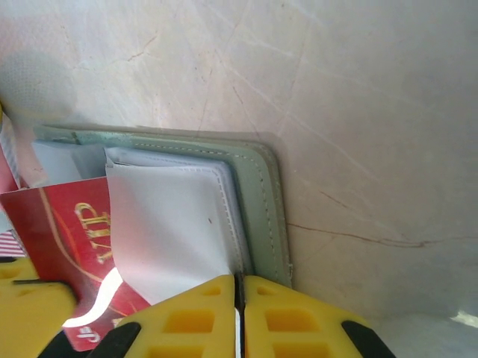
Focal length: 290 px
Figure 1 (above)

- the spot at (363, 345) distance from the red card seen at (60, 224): 11.3 centimeters
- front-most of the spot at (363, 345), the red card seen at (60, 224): the spot at (363, 345)
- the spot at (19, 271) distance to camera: 13.5 centimeters
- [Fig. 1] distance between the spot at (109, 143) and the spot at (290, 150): 8.2 centimeters
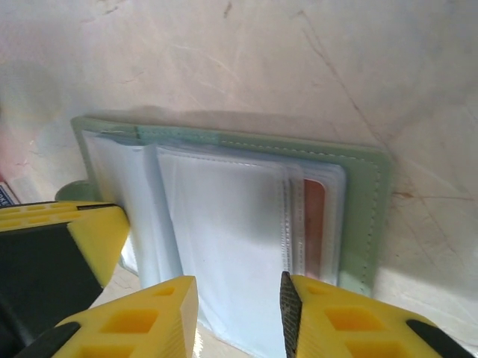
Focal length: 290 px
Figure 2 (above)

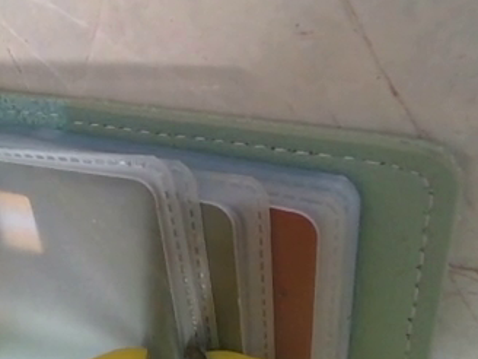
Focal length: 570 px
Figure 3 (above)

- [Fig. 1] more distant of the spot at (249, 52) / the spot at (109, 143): the spot at (109, 143)
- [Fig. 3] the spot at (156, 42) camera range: 8.0 centimeters
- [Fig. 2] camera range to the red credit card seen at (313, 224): 9.2 centimeters
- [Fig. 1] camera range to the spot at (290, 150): 6.7 centimeters
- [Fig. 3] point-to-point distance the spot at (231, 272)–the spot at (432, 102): 3.5 centimeters
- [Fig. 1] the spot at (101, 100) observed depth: 11.0 centimeters
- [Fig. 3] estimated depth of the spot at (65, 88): 9.0 centimeters
